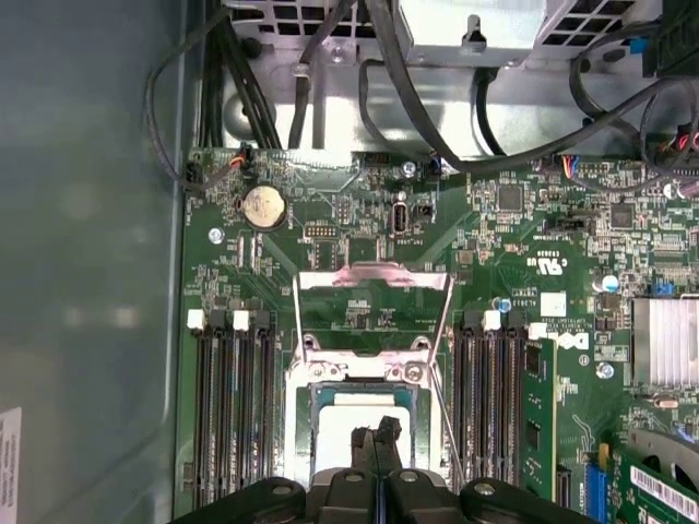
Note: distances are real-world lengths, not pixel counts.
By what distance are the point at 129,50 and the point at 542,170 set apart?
7.67 inches

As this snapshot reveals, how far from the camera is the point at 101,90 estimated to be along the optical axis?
5.67 inches

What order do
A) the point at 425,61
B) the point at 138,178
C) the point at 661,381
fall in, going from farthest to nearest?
the point at 661,381, the point at 138,178, the point at 425,61

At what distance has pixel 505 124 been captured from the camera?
235 mm

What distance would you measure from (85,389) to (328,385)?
0.10m

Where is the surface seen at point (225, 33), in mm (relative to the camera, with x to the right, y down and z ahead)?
(-63, -121, 220)

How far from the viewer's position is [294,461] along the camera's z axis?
20.9 cm

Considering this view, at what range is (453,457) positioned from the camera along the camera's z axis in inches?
8.32

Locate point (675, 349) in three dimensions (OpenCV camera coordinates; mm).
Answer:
(158, 40, 207)

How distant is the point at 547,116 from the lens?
0.775 feet

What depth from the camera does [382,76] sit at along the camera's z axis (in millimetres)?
235

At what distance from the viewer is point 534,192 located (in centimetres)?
22.1

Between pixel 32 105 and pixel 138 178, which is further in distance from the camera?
pixel 138 178

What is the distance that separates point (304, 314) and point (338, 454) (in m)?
0.07

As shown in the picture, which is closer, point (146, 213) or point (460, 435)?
point (146, 213)

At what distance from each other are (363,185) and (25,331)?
15.3 cm

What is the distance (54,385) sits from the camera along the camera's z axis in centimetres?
12.2

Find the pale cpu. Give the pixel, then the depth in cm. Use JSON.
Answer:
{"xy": [333, 437], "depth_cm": 20.4}
